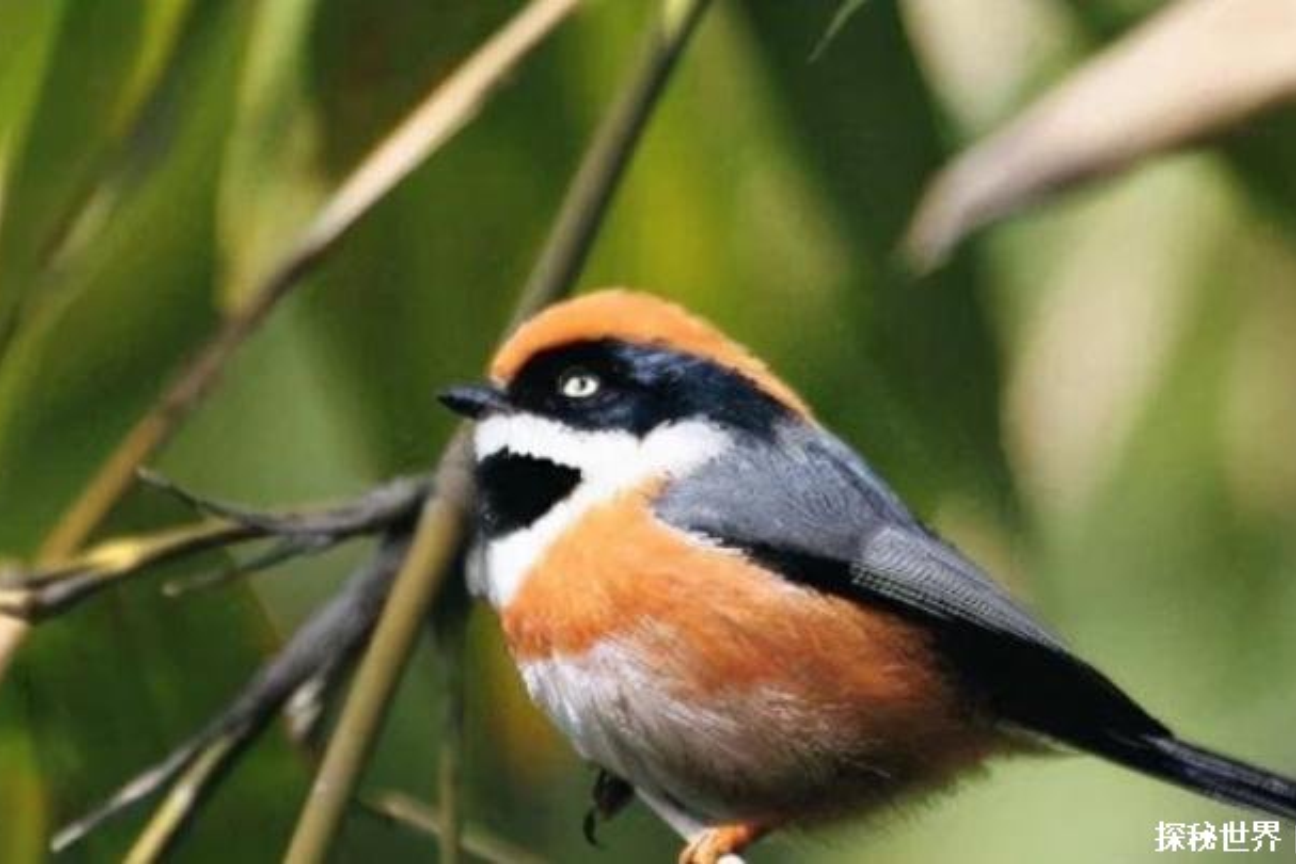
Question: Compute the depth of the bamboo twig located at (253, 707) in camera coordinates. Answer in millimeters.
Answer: 391 mm

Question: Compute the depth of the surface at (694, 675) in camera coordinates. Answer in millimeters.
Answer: 393 mm

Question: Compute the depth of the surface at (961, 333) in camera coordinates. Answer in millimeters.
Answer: 445 mm

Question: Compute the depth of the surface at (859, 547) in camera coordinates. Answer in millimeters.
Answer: 392 mm

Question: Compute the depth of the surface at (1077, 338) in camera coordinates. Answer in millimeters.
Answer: 502 mm

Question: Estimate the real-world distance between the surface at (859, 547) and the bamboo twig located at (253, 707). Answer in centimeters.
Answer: 5.5 cm

